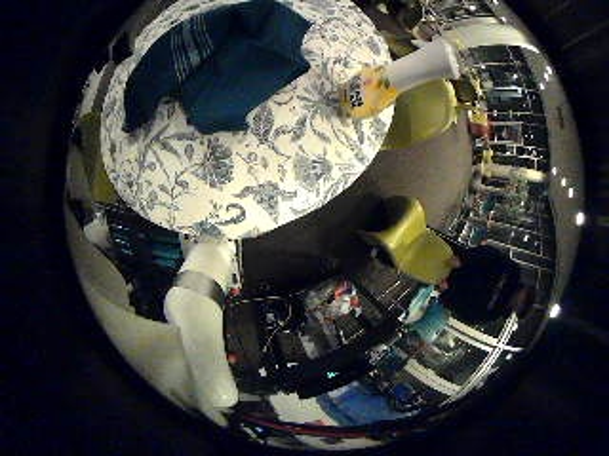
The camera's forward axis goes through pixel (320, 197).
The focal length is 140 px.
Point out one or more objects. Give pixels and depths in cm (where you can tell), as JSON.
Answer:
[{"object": "round table", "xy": [275, 171], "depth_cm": 26.6}, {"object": "dark blue cloth", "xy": [223, 63]}, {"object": "spray bottle", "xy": [381, 88], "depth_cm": 19.7}]

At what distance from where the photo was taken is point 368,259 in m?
1.577

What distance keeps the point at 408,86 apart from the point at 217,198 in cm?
37.8

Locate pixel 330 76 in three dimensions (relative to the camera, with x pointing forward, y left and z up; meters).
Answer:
(0.286, -0.011, 0.272)

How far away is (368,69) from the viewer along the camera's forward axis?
0.210 meters

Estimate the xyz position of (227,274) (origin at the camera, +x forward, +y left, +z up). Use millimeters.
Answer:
(244, 214, -184)

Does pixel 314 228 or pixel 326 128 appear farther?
pixel 314 228

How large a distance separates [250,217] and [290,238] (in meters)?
1.022

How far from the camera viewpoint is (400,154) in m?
1.631

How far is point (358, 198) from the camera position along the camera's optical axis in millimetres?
1440

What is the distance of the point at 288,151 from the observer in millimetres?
272

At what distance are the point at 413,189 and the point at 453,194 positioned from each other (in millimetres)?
1807

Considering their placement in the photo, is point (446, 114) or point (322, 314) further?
point (322, 314)

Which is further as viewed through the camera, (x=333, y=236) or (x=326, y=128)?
(x=333, y=236)

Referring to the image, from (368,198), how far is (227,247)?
1.396 meters

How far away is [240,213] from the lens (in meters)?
0.246

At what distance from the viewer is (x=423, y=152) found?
1.843 meters

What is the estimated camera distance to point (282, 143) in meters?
0.265
